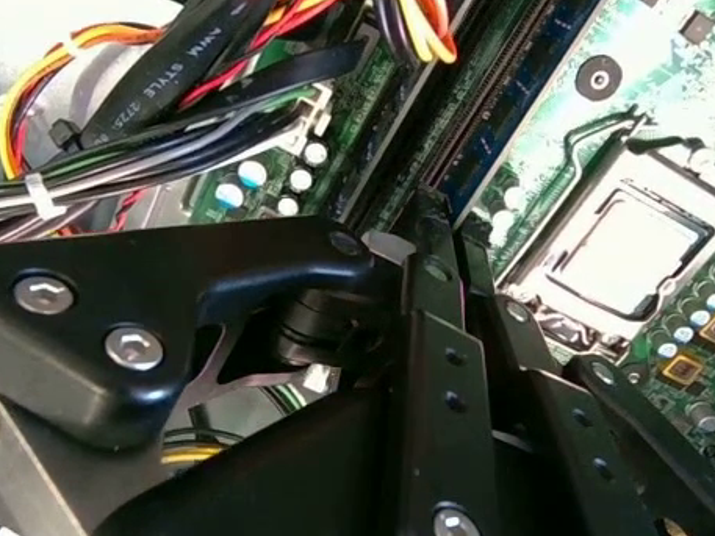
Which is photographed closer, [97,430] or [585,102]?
[97,430]

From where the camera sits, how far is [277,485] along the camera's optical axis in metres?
0.068

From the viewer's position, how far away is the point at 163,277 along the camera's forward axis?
86 mm

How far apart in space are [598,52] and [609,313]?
7.9cm

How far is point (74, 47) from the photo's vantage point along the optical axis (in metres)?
0.157

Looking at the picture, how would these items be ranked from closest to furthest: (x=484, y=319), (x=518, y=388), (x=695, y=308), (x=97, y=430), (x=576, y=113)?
(x=97, y=430), (x=518, y=388), (x=484, y=319), (x=576, y=113), (x=695, y=308)

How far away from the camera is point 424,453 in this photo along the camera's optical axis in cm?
7.2

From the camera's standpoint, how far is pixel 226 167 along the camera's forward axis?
176mm

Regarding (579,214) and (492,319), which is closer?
(492,319)

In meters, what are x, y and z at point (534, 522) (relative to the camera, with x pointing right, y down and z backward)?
(0.023, 0.033, -0.077)

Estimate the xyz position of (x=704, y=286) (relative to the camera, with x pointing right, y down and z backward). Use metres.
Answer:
(0.106, 0.006, -0.184)

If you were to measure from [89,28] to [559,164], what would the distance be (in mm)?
125

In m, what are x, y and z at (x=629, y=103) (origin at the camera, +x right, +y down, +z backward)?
(0.072, -0.044, -0.161)

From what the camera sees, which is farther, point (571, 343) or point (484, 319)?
point (571, 343)

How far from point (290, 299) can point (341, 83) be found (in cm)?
7.1

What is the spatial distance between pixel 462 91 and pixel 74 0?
11.1cm

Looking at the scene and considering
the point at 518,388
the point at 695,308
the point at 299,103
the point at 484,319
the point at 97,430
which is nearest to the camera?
the point at 97,430

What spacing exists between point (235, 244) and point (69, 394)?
0.038m

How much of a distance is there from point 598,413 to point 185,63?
0.088m

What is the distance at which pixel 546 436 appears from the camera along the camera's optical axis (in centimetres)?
8.7

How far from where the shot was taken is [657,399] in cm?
21.3

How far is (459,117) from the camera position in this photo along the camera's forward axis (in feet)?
0.531

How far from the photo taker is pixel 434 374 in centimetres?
8.8
